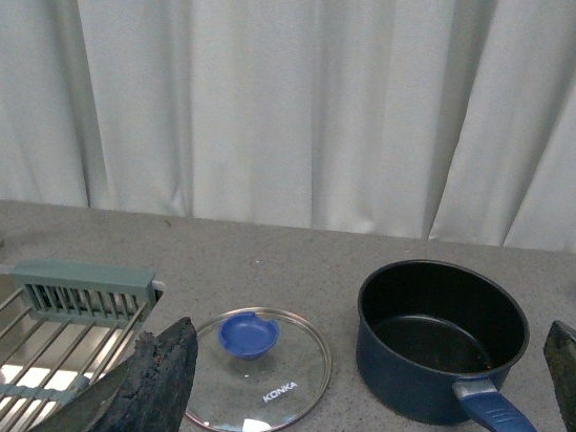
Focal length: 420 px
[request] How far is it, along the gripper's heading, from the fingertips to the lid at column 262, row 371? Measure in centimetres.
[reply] 25 cm
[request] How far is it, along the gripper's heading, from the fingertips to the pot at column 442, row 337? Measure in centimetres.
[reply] 31 cm
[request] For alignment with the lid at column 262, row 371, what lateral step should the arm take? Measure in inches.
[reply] left: 3 in
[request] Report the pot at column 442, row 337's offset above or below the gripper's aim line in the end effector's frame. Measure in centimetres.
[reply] down: 27 cm
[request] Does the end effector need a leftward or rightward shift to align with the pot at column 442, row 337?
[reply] right
